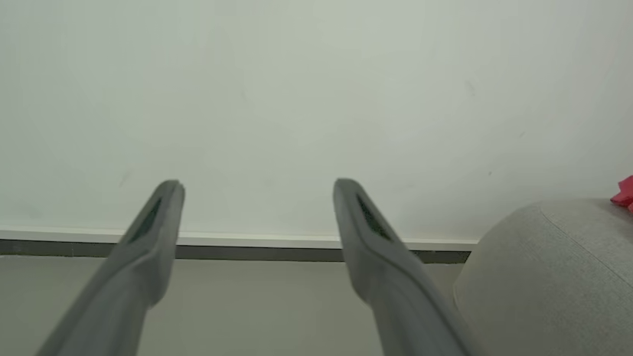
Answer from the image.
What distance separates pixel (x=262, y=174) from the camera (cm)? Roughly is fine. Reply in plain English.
Pixel (x=262, y=174) appears at a camera distance of 73 centimetres.

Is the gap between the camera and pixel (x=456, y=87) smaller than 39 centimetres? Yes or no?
no

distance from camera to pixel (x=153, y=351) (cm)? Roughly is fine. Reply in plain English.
Along the camera's viewing axis, pixel (x=153, y=351) is 59 centimetres out.

